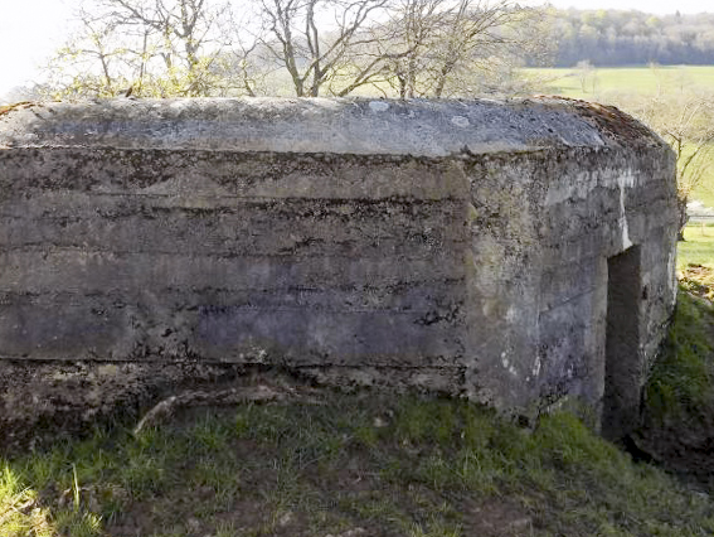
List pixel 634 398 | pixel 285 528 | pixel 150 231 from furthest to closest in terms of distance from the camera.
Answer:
pixel 634 398
pixel 150 231
pixel 285 528

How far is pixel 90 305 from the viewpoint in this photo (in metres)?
4.93

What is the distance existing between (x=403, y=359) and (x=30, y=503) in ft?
7.60

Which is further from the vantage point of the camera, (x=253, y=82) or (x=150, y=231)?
(x=253, y=82)

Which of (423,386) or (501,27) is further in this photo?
(501,27)

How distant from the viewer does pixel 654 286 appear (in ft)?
25.0

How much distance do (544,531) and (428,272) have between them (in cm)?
159

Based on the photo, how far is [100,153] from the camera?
4888 millimetres

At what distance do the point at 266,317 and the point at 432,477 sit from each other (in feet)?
4.40

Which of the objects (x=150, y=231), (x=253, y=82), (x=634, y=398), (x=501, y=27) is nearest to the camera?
(x=150, y=231)

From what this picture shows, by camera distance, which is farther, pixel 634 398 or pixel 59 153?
pixel 634 398

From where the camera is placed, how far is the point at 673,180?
8.22 meters

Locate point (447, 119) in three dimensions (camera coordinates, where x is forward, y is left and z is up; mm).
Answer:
(5342, -549, 920)

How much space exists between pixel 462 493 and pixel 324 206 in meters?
1.82

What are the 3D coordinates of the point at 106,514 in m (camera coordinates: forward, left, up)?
(4.35, 1.35, -1.33)

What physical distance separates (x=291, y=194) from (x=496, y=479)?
2.00 meters

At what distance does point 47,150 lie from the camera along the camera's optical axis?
486 cm

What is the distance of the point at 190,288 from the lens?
497 centimetres

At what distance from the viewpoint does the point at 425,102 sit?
546cm

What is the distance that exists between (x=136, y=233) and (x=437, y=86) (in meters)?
20.6

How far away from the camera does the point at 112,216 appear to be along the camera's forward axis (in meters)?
4.90

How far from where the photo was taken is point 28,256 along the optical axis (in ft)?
16.0

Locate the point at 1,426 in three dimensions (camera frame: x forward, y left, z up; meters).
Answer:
(4.92, 2.18, -0.97)
